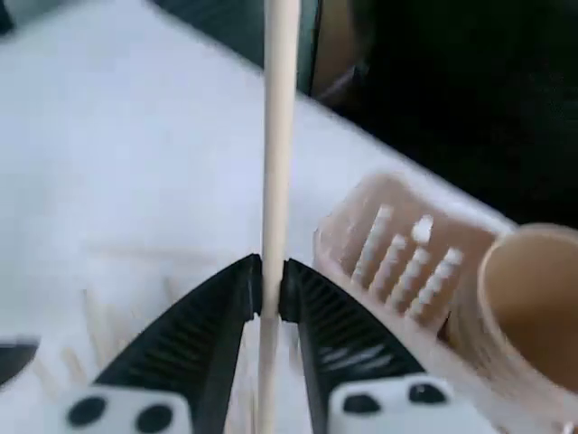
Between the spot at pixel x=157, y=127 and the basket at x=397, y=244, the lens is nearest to the basket at x=397, y=244.
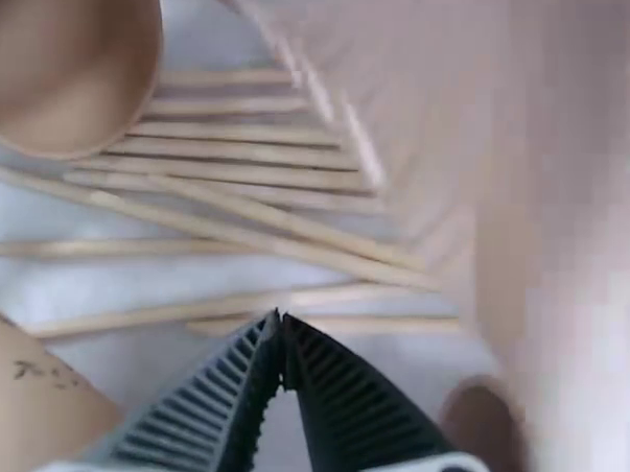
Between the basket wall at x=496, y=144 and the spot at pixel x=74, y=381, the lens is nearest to the spot at pixel x=74, y=381.
